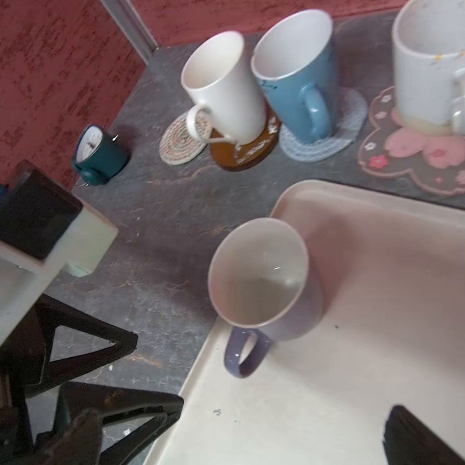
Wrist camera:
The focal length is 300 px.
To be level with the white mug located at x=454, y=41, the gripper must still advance two hundred seventy-six millimetres.
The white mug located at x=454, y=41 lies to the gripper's right.
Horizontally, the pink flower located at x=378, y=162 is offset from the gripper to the right.
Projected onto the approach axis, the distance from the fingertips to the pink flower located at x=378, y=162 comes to two hundred seventy millimetres.
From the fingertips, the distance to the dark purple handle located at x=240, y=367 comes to one hundred fifty-four millimetres.
